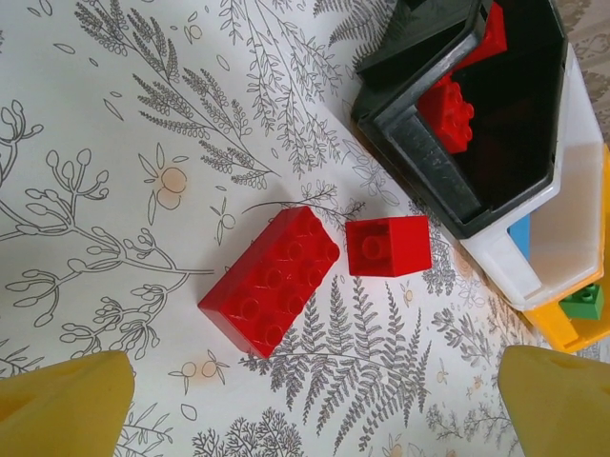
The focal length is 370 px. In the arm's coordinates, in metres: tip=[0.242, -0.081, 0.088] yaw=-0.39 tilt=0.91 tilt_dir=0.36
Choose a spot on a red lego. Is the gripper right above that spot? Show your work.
Red lego: at (257, 300)
Where the gripper would land: (184, 332)
Error right in the image: about 0.019 m
Error up in the image: about 0.013 m
Image right, in the arm's axes = (cos(yaw), sin(yaw)) = (cos(-0.39), sin(-0.39)) = (0.925, -0.380)
Image up, in the arm's axes = (-sin(yaw), cos(yaw)) = (0.380, 0.925)
Move = error right * image right + error up * image up = 0.019 * (0.925, -0.380) + 0.013 * (0.380, 0.925) = (0.023, 0.005) m
Goal = tip + move = (0.242, -0.081) + (0.023, 0.005) = (0.265, -0.076) m
Distance to move = sqrt(0.023^2 + 0.005^2) = 0.024 m
Lined up (within 0.02 m)? 0.024 >= 0.02, so no
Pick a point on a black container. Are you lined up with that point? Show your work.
Black container: at (471, 188)
Where the gripper would land: (184, 332)
Error right in the image: about 0.162 m
Error up in the image: about 0.074 m
Image right, in the arm's axes = (cos(yaw), sin(yaw)) = (cos(-0.39), sin(-0.39)) = (0.925, -0.380)
Image up, in the arm's axes = (-sin(yaw), cos(yaw)) = (0.380, 0.925)
Move = error right * image right + error up * image up = 0.162 * (0.925, -0.380) + 0.074 * (0.380, 0.925) = (0.178, 0.007) m
Goal = tip + move = (0.242, -0.081) + (0.178, 0.007) = (0.420, -0.074) m
Distance to move = sqrt(0.178^2 + 0.007^2) = 0.178 m
Lined up (within 0.02 m)? 0.178 >= 0.02, so no
